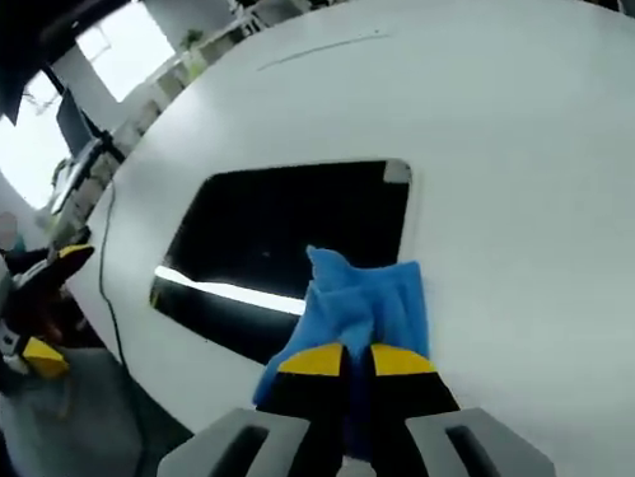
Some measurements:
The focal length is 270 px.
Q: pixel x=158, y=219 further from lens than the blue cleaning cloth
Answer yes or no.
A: Yes
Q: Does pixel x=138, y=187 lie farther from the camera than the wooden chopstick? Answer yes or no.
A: I'd need a view that shows the wooden chopstick, and this one doesn't.
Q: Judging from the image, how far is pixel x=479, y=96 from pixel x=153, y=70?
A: Approximately 534.1 cm
